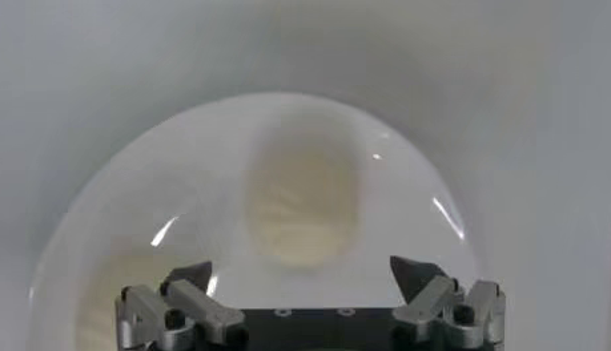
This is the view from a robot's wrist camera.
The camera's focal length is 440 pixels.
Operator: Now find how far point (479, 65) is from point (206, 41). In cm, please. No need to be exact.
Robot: 23cm
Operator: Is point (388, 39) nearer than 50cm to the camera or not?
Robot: Yes
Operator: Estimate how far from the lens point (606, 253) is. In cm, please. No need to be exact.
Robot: 43cm
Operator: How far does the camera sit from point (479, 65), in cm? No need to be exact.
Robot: 38cm
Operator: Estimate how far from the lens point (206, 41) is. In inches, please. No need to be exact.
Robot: 12in
